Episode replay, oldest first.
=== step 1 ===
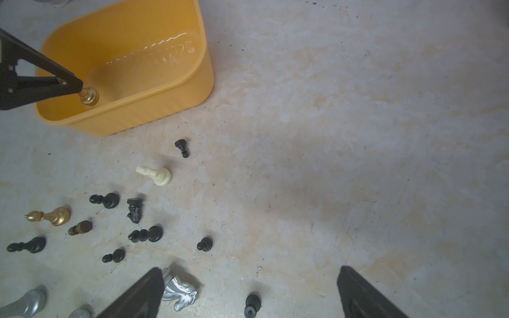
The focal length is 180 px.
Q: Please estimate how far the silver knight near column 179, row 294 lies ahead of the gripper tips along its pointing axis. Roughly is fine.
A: approx. 58 millimetres
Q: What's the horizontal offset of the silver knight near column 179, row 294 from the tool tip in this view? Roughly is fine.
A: left: 83 millimetres
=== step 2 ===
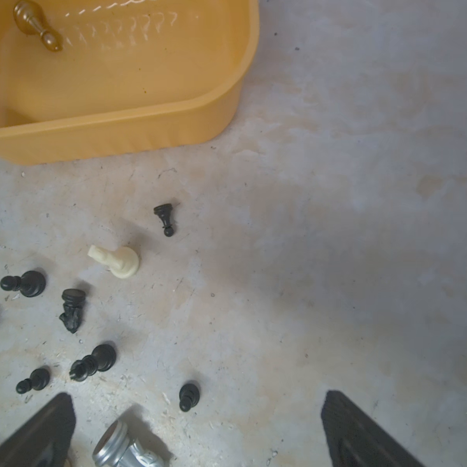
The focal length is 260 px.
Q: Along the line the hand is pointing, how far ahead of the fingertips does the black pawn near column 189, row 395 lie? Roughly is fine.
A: approx. 62 millimetres
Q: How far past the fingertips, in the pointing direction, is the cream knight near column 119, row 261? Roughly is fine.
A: approx. 99 millimetres
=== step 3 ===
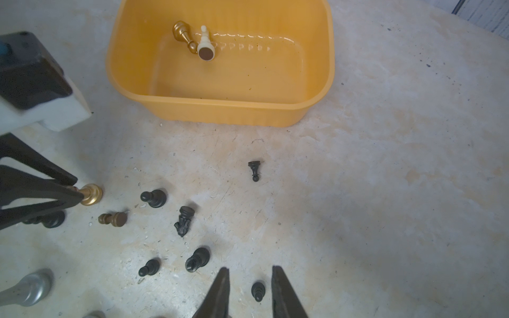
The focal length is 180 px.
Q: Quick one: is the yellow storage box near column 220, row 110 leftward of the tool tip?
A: yep
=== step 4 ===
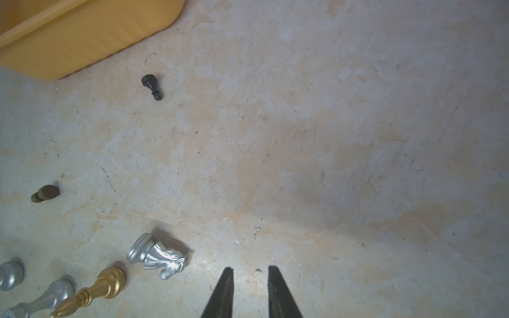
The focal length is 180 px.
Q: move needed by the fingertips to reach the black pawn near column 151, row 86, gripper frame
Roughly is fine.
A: left: 111 millimetres, up: 74 millimetres and forward: 145 millimetres
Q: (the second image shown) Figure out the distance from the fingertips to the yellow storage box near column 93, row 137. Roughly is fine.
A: approx. 170 millimetres
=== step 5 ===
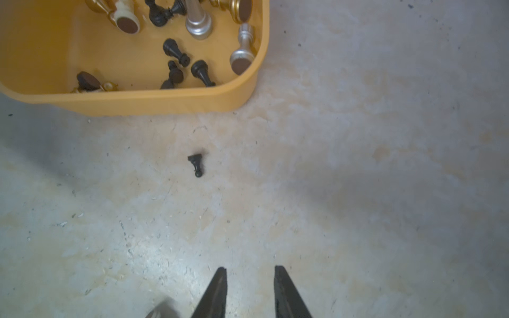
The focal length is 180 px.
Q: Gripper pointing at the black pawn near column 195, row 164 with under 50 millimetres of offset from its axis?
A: nope
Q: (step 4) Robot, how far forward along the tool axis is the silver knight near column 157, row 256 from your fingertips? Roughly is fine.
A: approx. 55 millimetres
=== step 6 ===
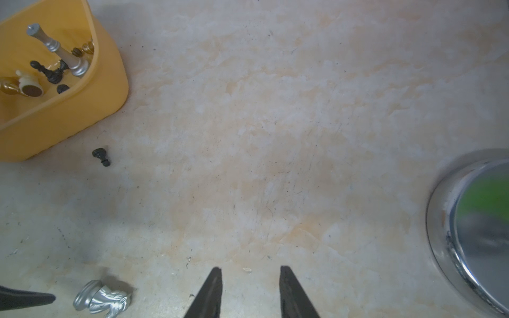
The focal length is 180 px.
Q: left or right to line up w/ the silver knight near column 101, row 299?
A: left
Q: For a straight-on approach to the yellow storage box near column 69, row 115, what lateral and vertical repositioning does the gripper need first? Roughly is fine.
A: left: 240 millimetres and up: 39 millimetres
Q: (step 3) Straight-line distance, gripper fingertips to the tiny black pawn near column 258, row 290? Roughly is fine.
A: approx. 122 millimetres
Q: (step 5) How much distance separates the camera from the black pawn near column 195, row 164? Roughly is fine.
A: approx. 194 millimetres
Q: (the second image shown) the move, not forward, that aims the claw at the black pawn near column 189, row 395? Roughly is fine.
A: left: 9 millimetres and down: 90 millimetres
